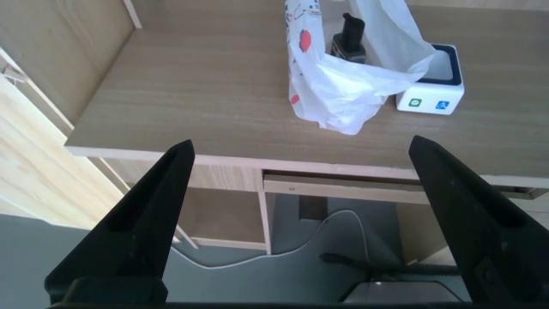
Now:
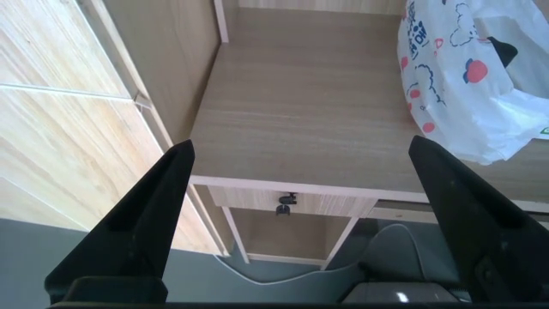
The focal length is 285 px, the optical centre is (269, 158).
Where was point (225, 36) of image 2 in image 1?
[137, 22]
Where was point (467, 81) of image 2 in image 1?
[302, 51]
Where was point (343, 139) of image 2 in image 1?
[224, 113]
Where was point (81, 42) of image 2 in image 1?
out of view
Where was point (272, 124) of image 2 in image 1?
[162, 100]
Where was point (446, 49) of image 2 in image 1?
[292, 22]
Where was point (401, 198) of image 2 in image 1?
[270, 166]
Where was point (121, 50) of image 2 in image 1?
out of view
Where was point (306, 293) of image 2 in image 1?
[251, 276]
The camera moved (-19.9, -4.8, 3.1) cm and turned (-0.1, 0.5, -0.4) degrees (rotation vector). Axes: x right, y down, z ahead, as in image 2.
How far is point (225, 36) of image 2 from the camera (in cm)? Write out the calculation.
Match in image 1: (137, 22)
Lens distortion: small
Without the rotation = (137, 22) rotated by (0.1, -0.5, 0.4) degrees = (135, 20)
Parallax in x = 135 - 225 = -90 px
Pixels from centre = 135 - 269 = -134 px
Depth = (focal length * move right - pixels from centre * move ahead) / parallax = (285 * (-19.9) - (-134) * 3.1) / (-90) = (-5671.5 - (-415.4)) / (-90) = -5256.1 / (-90) = 58.4 cm
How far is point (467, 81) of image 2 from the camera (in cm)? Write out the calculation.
Match in image 1: (302, 51)
Lens distortion: small
Without the rotation = (302, 51) rotated by (0.1, -0.5, 0.4) degrees = (300, 51)
Parallax in x = 300 - 467 = -167 px
Pixels from centre = 300 - 269 = 31 px
Depth = (focal length * move right - pixels from centre * move ahead) / parallax = (285 * (-19.9) - 31 * 3.1) / (-167) = (-5671.5 - 96.1) / (-167) = -5767.6 / (-167) = 34.5 cm
